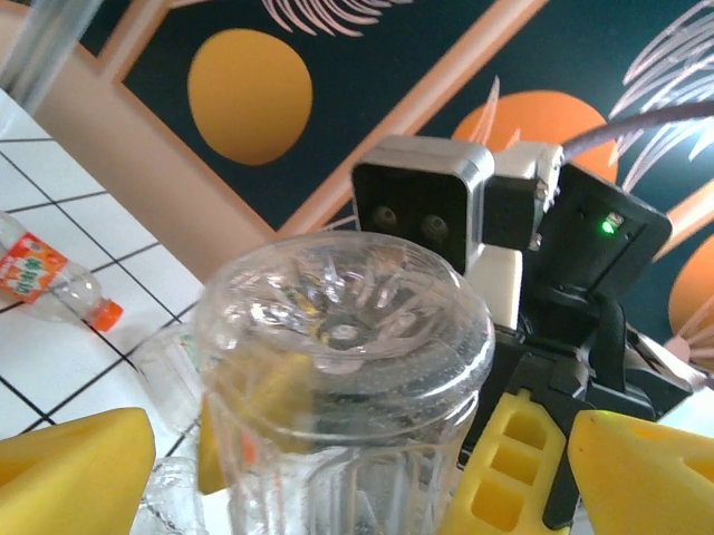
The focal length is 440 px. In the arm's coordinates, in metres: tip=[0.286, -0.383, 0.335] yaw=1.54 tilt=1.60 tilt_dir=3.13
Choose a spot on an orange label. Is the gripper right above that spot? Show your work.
Orange label: at (30, 264)
Where the gripper would land: below the image
Gap right in the image ≈ -0.152 m
Gap up in the image ≈ 0.283 m
Image right, in the arm's axes = (cos(yaw), sin(yaw)) = (cos(1.54), sin(1.54)) = (0.031, 1.000)
Image up, in the arm's axes = (-sin(yaw), cos(yaw)) = (-1.000, 0.031)
Move = gap right × image right + gap up × image up = -0.152 × (0.031, 1.000) + 0.283 × (-1.000, 0.031) = (-0.288, -0.143) m
Goal = tip + move = (0.286, -0.383) + (-0.288, -0.143) = (-0.002, -0.526) m
Distance to move = √((-0.288)² + (-0.143)²) = 0.322 m
Lined up (within 0.02 m)? 0.322 ≥ 0.02, so no
